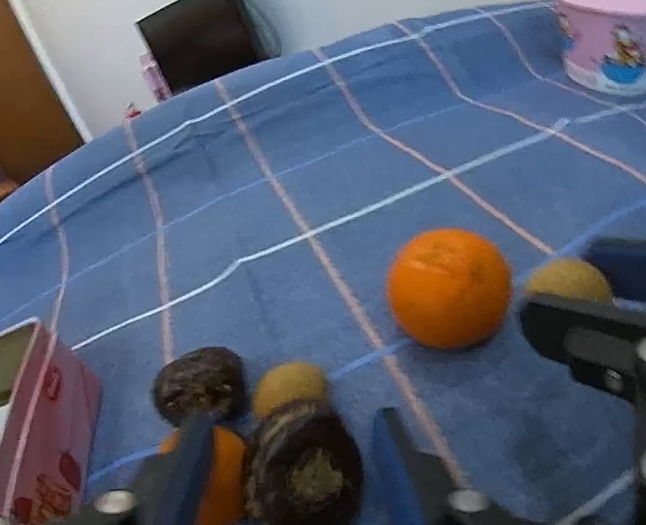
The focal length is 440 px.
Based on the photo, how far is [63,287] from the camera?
0.286 m

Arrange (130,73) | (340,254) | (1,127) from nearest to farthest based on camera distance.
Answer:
(340,254) < (130,73) < (1,127)

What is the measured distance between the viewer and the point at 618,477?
99 millimetres

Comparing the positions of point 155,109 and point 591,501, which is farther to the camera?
point 155,109

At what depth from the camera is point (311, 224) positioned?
246mm

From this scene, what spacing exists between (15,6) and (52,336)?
14.998 feet

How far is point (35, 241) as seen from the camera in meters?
0.321

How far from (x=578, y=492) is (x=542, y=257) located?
0.105 meters

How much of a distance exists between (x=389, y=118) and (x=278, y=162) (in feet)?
0.317

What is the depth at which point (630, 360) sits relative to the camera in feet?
0.229

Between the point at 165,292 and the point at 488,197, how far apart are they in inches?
7.39

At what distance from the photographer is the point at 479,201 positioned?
0.221m

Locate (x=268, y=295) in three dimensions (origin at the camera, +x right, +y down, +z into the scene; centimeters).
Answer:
(-2.6, 1.6, 20.8)

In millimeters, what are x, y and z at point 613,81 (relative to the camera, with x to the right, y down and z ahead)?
(249, -161, 287)

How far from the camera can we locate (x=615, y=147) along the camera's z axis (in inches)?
8.76

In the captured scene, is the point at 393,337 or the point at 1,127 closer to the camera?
the point at 393,337

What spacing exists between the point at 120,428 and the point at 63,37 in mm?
3794

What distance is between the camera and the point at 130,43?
2205 mm

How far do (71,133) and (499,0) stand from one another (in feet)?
13.284

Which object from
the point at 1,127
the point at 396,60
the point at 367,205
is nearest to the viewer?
the point at 367,205

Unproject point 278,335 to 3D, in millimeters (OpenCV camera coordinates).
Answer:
(-19, 32, 186)

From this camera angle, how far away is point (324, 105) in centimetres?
34.0

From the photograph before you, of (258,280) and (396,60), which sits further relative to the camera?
(396,60)
